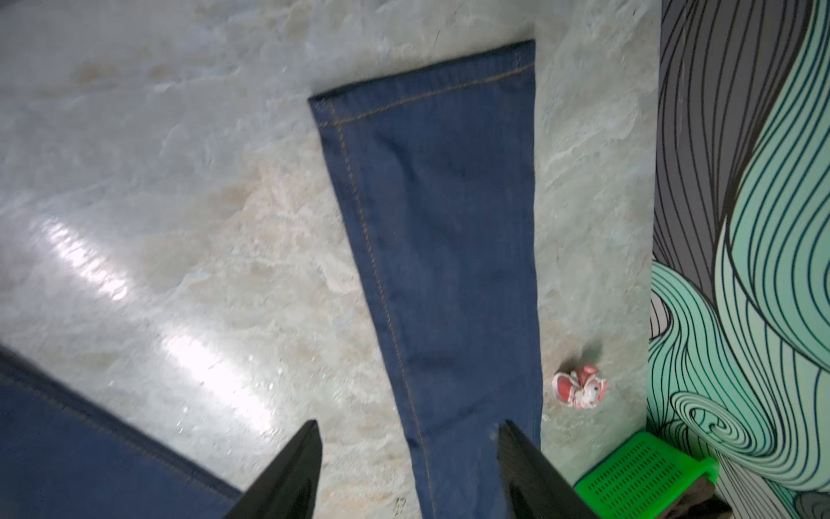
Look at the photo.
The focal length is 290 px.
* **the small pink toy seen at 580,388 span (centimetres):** 6.4
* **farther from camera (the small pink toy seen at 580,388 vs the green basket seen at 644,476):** green basket
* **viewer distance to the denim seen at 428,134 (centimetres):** 20.6
